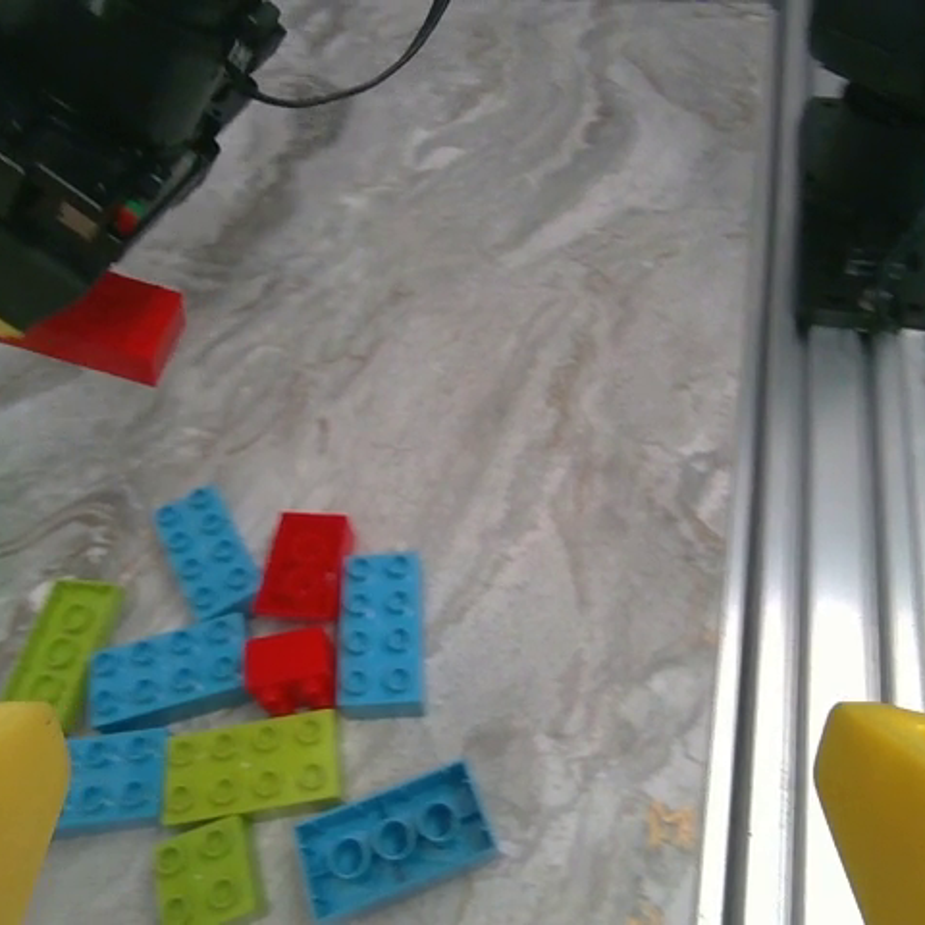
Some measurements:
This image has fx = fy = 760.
In this photo, is the gripper on the right or the left side of the loose legos?
right

Which way must the loose legos move to reach the red brick at (89, 328), left or right?
left

in the photo, does the red brick at (89, 328) have to go down or up to get to the loose legos?
down

